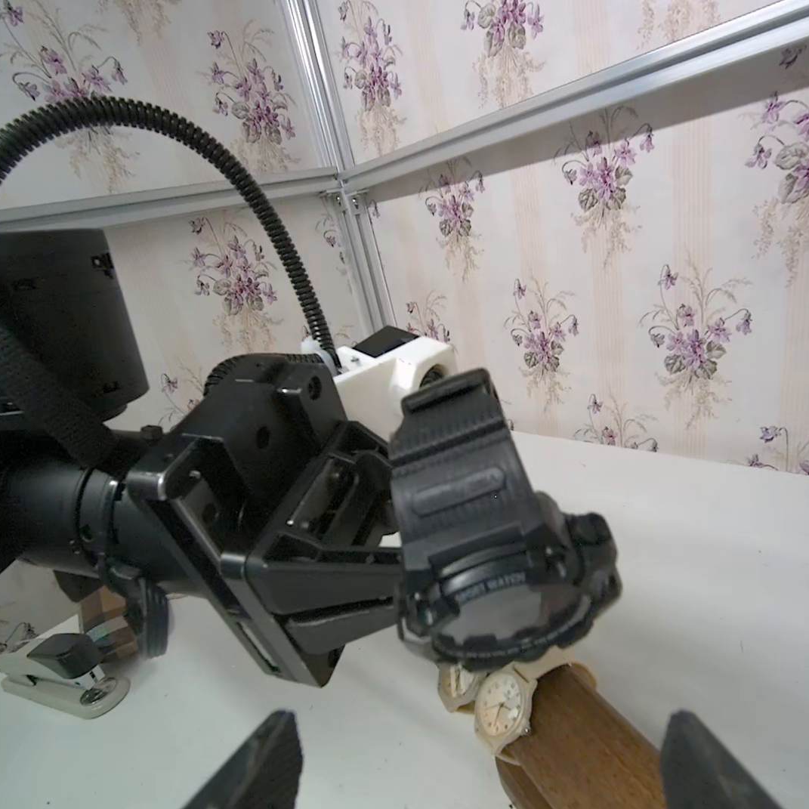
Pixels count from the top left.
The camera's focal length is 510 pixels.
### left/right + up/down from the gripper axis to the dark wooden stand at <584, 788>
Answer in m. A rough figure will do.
It's 0.05 metres right and 0.14 metres down.

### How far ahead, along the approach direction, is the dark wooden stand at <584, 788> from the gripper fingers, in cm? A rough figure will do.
Estimated 8 centimetres.

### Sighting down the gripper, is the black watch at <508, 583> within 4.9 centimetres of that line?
yes

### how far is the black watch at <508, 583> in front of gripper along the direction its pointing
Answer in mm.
It's 18 millimetres.

